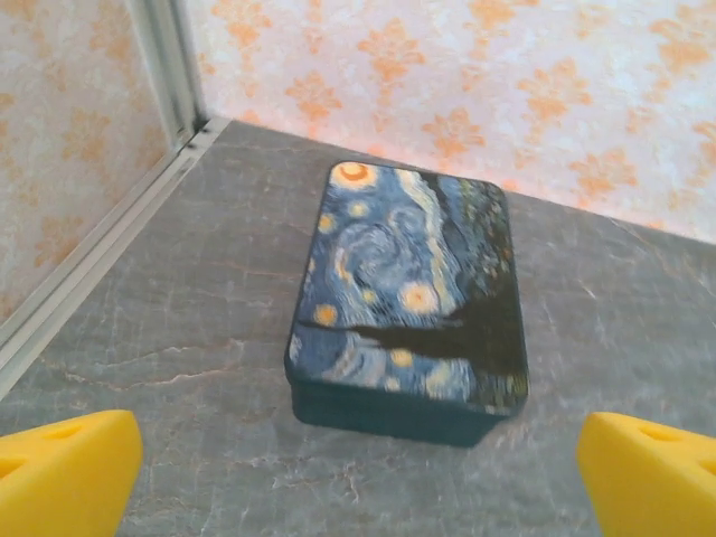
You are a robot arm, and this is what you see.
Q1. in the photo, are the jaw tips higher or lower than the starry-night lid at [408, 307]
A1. The jaw tips are lower in the photo.

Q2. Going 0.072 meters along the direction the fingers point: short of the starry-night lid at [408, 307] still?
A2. yes

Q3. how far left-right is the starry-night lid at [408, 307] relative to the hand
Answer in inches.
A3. That's 1.1 inches to the right.

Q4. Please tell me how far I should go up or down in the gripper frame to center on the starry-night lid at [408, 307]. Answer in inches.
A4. Move 2.2 inches down.

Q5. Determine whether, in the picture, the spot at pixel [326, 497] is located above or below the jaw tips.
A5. In the picture, the spot at pixel [326, 497] is below the jaw tips.

